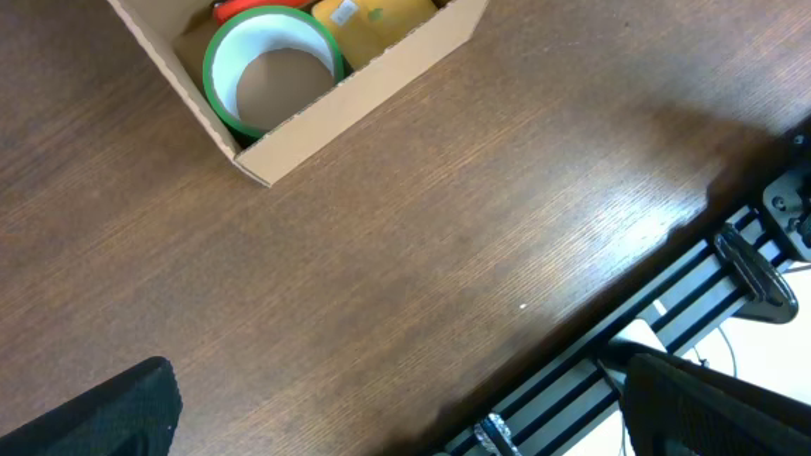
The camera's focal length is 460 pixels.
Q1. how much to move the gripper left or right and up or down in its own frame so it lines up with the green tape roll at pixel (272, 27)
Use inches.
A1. 3.6 inches to the left, then 2.0 inches up

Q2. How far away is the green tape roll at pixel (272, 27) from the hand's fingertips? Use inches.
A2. Approx. 11.3 inches

